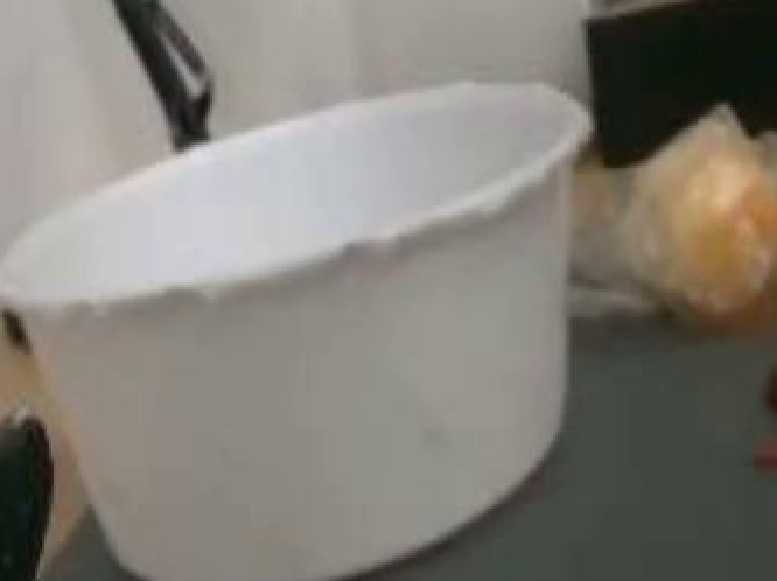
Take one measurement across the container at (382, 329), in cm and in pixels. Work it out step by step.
True size: about 16.9 cm
Edge pixels: (67, 421), (565, 276)
Size in pixels = sqrt((565 - 67)^2 + (421 - 276)^2) = 519 px
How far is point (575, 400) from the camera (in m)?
0.446
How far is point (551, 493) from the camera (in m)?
0.387
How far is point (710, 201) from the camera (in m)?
0.470
